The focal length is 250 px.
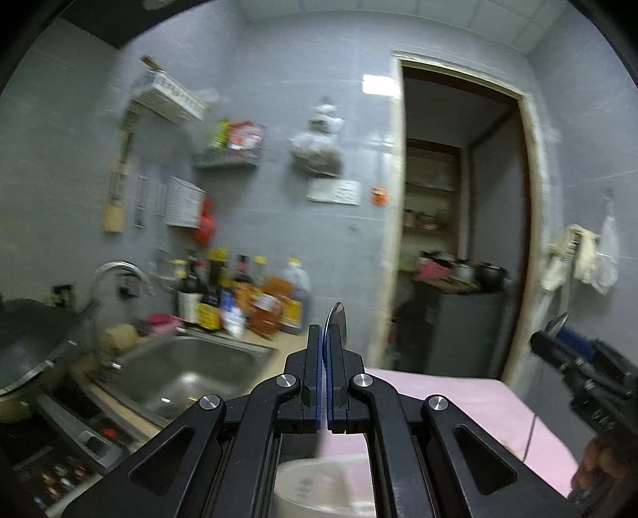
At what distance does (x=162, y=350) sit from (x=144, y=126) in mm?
671

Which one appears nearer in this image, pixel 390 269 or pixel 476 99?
pixel 390 269

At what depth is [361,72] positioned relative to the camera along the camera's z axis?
769mm

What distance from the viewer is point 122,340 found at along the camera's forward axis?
454 mm

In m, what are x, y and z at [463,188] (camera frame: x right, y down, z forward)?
(1.267, -0.712, 1.813)

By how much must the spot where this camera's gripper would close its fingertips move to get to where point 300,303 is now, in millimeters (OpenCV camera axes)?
(-64, 77, 660)

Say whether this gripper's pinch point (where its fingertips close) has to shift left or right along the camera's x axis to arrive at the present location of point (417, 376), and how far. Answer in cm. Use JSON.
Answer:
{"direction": "right", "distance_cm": 24.7}

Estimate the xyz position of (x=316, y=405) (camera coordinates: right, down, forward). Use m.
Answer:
(-0.001, 0.045, 0.073)

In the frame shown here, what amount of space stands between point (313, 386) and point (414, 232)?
2193 millimetres

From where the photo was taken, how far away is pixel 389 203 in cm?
82.3

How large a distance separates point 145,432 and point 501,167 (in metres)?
2.048

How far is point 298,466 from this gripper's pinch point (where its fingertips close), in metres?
0.154

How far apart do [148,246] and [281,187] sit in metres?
0.514

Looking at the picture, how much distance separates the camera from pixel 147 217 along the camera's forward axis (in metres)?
0.611

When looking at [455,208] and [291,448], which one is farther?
[455,208]

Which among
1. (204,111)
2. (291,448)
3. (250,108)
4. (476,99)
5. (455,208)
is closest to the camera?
(291,448)

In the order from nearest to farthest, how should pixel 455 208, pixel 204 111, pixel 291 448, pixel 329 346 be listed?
pixel 329 346, pixel 291 448, pixel 204 111, pixel 455 208

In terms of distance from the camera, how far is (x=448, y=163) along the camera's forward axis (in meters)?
1.926

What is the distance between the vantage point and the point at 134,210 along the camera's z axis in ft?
1.817

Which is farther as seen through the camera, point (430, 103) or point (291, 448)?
point (430, 103)

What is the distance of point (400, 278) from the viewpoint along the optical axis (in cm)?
209.3

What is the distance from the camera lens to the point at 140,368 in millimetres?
474

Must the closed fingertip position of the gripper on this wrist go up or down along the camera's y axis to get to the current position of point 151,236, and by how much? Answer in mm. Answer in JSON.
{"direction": "up", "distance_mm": 139}

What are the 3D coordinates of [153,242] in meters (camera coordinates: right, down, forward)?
(-0.541, -0.086, 0.656)

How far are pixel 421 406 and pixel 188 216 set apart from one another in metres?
0.859

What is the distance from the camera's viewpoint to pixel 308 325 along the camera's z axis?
33.13 inches

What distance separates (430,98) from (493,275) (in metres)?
1.365
